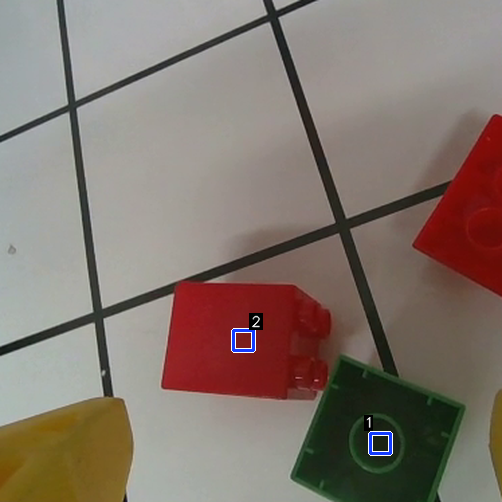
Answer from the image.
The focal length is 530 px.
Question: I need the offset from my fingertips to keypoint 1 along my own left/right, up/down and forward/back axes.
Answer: Right: 1.8 cm, then down: 2.9 cm, then forward: 2.1 cm

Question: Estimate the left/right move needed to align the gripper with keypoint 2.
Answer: Left: 1.7 cm

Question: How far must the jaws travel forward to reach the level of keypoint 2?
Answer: 5.2 cm

